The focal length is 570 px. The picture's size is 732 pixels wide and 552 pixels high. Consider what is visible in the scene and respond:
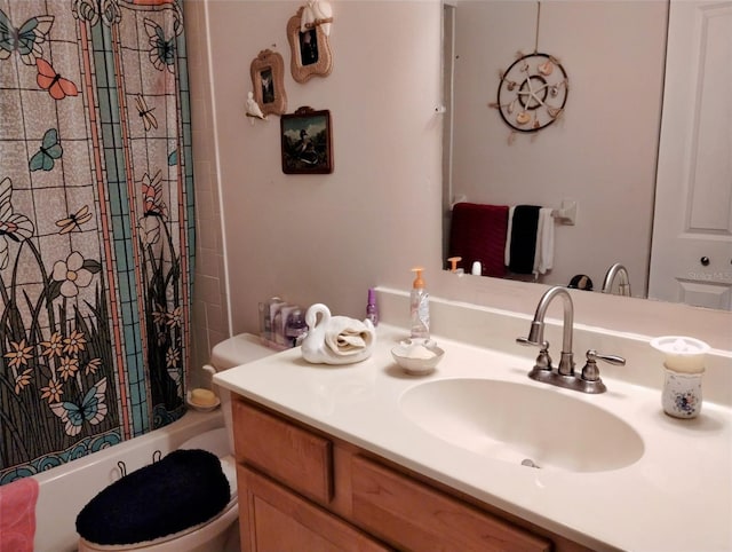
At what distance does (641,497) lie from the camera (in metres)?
0.81

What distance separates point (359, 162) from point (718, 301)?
3.22 feet

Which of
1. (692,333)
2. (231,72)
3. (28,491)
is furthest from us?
(231,72)

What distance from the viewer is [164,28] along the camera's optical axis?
2051mm

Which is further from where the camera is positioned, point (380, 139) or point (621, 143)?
point (380, 139)

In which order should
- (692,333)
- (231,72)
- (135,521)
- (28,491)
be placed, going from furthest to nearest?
(231,72) > (28,491) > (135,521) > (692,333)

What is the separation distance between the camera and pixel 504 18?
4.34ft

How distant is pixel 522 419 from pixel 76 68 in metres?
1.70

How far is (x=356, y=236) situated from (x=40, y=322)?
3.49 feet

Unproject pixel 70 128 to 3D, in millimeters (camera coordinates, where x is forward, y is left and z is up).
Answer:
(1812, 944, 469)

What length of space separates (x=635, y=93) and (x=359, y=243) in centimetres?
85

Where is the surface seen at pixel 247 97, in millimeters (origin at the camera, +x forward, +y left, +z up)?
(1941, 405, 609)

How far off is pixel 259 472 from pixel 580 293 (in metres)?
0.84

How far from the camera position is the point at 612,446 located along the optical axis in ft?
3.47

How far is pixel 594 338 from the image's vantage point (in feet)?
4.10

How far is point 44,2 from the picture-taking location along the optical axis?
1730 millimetres

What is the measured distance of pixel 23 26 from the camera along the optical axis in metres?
1.71

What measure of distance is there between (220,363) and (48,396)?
0.57m

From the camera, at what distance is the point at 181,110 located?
2.14m

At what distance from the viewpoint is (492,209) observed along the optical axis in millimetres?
1403

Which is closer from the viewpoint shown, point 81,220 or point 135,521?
point 135,521

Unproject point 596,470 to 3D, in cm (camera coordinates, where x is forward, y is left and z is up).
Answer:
(106, -43, -36)

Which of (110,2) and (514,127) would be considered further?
(110,2)
